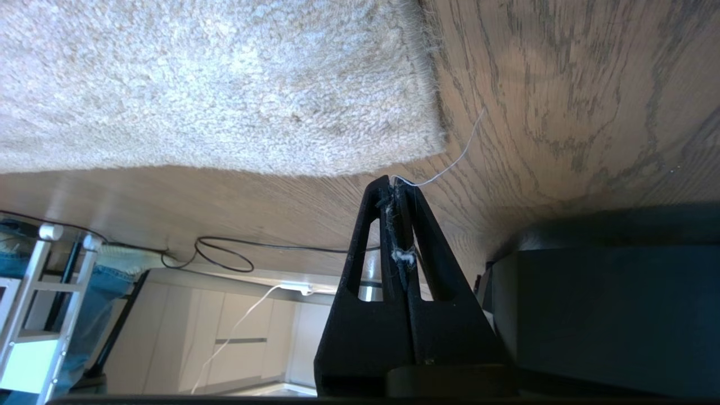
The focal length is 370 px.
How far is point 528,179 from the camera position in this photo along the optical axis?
12.18 inches

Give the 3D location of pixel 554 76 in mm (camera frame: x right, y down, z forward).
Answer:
(100, -69, 185)

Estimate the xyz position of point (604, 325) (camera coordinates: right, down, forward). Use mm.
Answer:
(241, 113, 356)

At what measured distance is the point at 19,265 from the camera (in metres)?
1.258

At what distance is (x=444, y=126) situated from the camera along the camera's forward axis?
0.785ft

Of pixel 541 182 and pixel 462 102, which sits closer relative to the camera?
pixel 462 102

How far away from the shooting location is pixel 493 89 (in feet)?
0.652

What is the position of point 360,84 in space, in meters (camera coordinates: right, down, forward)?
(-0.001, -0.068, 0.194)

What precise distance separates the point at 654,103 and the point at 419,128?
132 mm

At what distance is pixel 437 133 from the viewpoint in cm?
23.8

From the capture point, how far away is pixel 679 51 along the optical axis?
0.533 feet

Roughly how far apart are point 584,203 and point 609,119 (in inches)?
6.00

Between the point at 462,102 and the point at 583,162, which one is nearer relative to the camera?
the point at 462,102

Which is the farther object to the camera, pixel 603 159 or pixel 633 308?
pixel 633 308

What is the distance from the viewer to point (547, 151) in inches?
10.21

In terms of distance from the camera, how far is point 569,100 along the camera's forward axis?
204 millimetres

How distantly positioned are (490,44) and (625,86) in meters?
0.084

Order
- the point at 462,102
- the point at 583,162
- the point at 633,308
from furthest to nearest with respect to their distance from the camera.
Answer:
the point at 633,308 → the point at 583,162 → the point at 462,102

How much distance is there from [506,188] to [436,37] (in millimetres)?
202

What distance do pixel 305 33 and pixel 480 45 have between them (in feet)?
0.264

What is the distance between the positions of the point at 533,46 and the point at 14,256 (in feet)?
5.595

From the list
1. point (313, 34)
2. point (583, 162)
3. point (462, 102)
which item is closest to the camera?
point (313, 34)

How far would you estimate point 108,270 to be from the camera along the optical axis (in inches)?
50.53
